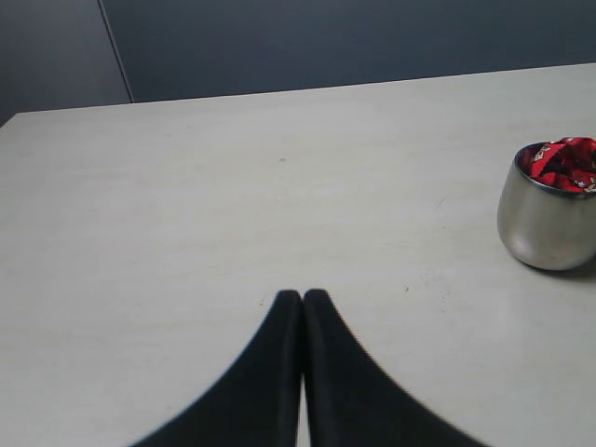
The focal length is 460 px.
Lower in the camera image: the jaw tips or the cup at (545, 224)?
The jaw tips.
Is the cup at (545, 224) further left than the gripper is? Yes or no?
No.
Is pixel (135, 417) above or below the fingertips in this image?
Below.
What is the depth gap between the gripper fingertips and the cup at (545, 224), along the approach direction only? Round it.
21 centimetres.
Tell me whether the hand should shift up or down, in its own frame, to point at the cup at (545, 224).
Down.
